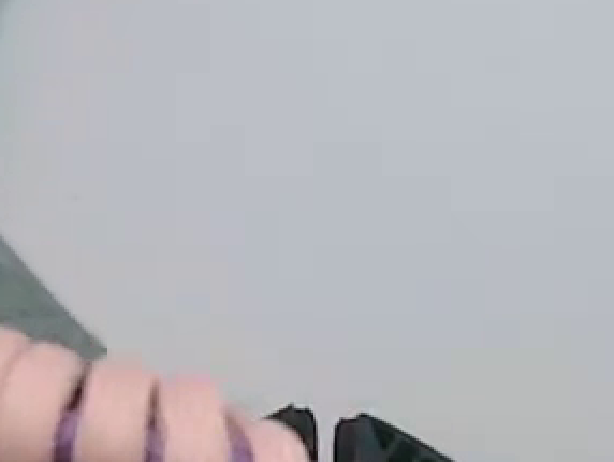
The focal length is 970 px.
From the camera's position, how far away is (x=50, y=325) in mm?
516

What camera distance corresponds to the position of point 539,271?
418 mm

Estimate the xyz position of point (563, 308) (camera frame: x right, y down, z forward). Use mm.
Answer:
(112, 34, 413)

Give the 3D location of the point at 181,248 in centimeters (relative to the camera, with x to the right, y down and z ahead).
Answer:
(-6.4, 0.9, 50.8)

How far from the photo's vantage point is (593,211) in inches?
15.98

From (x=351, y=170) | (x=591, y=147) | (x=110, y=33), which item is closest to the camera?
(x=591, y=147)

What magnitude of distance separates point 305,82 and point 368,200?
6.6 cm

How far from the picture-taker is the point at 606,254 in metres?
0.403

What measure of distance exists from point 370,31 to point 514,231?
11.7 cm

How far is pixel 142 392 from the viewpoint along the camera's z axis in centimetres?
9.0

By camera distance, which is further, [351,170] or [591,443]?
[351,170]

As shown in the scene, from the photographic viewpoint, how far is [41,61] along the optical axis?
54.9cm

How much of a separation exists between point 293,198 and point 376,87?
69 mm

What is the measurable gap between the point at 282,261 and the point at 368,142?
7.4 centimetres

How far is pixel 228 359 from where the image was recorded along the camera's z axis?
497 mm

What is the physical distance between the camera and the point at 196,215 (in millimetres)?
504

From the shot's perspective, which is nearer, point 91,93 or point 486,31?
point 486,31

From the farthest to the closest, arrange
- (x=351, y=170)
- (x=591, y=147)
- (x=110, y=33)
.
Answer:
(x=110, y=33), (x=351, y=170), (x=591, y=147)

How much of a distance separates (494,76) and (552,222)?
0.230 ft

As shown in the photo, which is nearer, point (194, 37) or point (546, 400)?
point (546, 400)

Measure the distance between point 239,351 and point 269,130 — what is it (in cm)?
11.2

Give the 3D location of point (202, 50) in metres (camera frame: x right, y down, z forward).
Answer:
(-0.052, -0.091, 0.500)

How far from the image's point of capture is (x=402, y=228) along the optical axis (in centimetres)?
44.9
